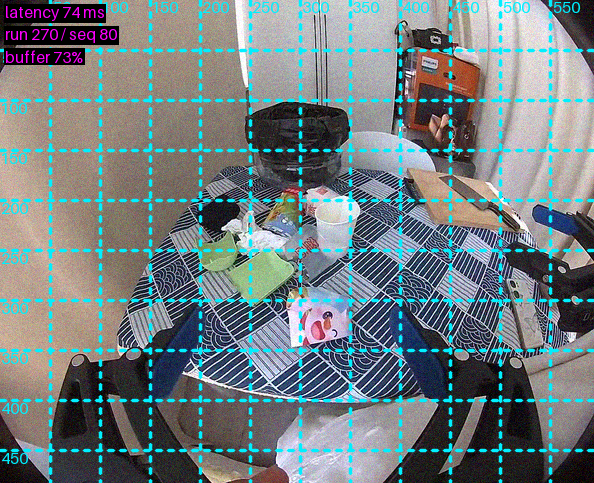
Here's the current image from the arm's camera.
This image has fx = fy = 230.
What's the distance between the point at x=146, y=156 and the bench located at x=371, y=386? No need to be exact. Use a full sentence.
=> The straight-line distance between the point at x=146, y=156 and the bench located at x=371, y=386 is 78 cm.
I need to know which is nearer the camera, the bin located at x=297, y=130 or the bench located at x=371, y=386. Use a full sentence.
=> When the bin located at x=297, y=130 and the bench located at x=371, y=386 are compared by distance to the camera, the closer is the bench.
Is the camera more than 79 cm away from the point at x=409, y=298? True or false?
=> false
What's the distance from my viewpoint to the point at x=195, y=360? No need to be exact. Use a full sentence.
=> From the viewpoint of this photo, the point at x=195, y=360 is 27 cm away.
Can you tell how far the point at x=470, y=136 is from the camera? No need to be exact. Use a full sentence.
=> Measured from the camera, the point at x=470, y=136 is 90 cm away.
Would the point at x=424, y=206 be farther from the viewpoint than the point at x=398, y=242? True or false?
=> true
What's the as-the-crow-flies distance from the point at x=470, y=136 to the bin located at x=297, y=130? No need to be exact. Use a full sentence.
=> A string stretched from the point at x=470, y=136 to the bin located at x=297, y=130 would measure 114 cm.
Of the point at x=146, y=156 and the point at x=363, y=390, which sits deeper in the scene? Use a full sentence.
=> Looking at the point at x=146, y=156 and the point at x=363, y=390, the one further back is the point at x=146, y=156.
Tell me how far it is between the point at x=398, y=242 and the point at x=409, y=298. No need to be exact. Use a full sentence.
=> The segment joining the point at x=398, y=242 and the point at x=409, y=298 has a length of 13 cm.
